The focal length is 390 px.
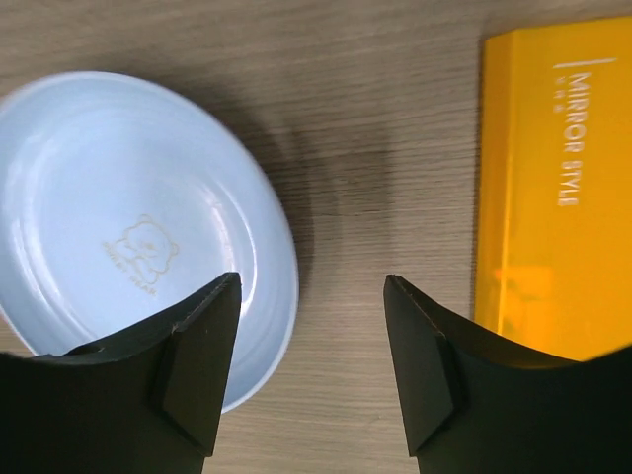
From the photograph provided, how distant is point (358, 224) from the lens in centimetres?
20.2

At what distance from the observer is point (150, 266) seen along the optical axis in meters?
0.229

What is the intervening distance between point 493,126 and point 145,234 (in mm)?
190

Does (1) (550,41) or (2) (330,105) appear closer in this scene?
(1) (550,41)

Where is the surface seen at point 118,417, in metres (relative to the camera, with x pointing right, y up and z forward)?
(-0.032, -0.029, 0.061)

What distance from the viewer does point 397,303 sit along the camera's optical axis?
0.130 meters

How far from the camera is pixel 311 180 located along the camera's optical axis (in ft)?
0.655

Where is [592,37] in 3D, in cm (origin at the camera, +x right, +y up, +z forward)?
(10.2, 7.4, 14.2)

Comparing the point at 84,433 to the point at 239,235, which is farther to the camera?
the point at 239,235

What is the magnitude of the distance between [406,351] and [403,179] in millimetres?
98

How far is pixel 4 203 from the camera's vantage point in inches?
8.62

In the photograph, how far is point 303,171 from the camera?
0.199m

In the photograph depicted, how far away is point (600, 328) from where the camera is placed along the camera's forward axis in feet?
0.586

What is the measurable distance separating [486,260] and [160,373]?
158 millimetres

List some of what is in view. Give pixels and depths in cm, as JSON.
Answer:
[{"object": "light blue plate", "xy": [128, 227], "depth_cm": 22.3}, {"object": "flat yellow box", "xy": [553, 197], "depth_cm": 16.2}]

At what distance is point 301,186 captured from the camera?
202 mm

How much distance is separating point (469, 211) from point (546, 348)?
2.99 inches

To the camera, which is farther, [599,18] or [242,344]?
[242,344]
